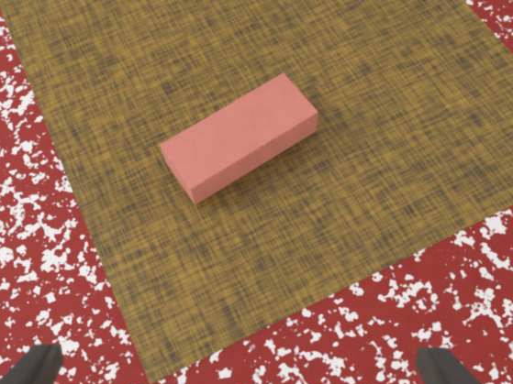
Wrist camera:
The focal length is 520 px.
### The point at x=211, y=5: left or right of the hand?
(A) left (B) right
A

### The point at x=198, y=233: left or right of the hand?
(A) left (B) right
A

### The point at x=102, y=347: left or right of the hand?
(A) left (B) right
A

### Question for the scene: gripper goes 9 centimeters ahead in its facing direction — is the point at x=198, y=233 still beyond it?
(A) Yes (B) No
A

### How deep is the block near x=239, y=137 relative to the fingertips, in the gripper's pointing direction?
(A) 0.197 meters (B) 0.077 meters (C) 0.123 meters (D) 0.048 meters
A

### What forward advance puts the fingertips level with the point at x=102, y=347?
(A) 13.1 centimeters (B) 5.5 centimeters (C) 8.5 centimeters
A

